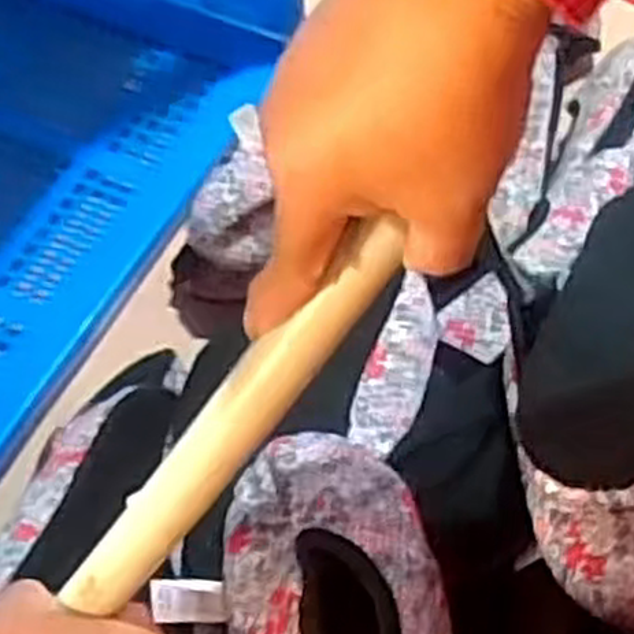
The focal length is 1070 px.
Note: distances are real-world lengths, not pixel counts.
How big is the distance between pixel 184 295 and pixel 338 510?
1.437ft

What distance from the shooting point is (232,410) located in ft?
1.35

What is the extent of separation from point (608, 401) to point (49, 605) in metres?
0.26

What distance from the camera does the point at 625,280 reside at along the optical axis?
21.60 inches

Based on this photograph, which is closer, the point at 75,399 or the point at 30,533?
the point at 30,533

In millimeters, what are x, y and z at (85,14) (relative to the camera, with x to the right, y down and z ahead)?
(-215, -284, 1060)

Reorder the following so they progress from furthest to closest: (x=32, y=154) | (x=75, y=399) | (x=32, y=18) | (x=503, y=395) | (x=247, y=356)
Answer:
1. (x=32, y=18)
2. (x=32, y=154)
3. (x=75, y=399)
4. (x=503, y=395)
5. (x=247, y=356)

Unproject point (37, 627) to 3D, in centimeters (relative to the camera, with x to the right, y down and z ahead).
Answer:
(-11.5, 12.8, 44.8)

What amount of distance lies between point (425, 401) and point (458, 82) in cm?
33.2

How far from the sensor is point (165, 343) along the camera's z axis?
0.86 meters

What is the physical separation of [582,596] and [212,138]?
60.3 cm

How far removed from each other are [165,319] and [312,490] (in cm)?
42.6

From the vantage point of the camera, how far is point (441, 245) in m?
0.34

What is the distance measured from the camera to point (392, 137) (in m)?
0.31

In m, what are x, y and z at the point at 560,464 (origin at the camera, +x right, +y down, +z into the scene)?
(0.104, 0.063, 0.445)

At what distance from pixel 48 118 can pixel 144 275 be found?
0.654 feet

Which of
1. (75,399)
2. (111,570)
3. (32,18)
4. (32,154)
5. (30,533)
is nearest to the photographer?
(111,570)

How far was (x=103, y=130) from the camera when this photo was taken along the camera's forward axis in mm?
960

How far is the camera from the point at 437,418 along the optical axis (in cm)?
59.4

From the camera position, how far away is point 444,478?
1.763 ft

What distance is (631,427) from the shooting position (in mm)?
440

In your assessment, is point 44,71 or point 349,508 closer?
point 349,508

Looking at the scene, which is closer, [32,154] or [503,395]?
[503,395]
